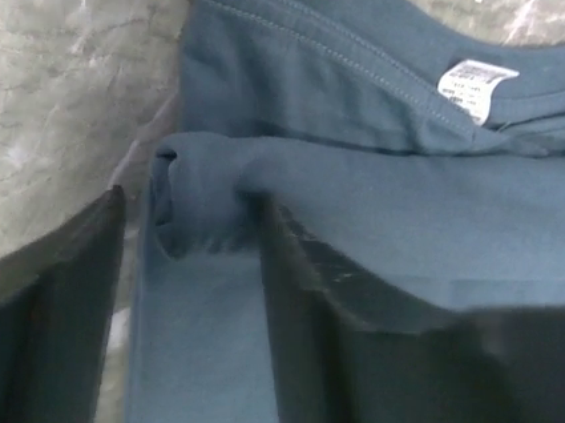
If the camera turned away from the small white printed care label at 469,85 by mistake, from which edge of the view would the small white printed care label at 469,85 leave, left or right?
Right
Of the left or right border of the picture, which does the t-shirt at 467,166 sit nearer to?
Right
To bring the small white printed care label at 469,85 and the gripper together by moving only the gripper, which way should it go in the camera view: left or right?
Right
